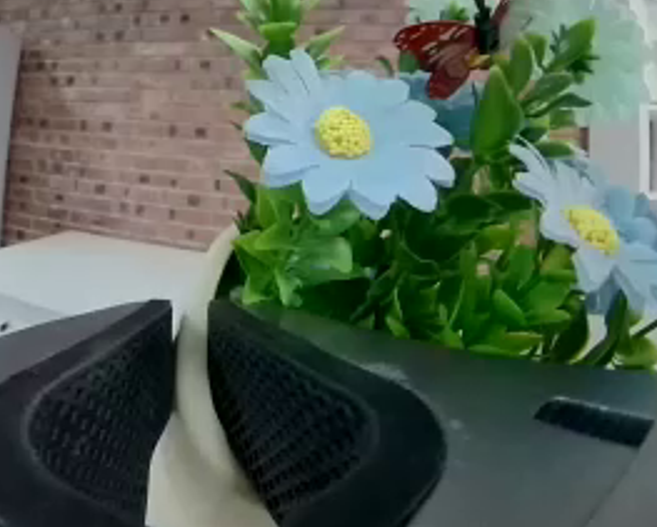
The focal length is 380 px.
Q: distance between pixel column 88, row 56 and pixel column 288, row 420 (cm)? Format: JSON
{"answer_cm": 146.3}

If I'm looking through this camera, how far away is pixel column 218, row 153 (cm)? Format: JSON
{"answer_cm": 117.9}

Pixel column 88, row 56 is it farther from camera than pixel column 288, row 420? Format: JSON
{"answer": true}

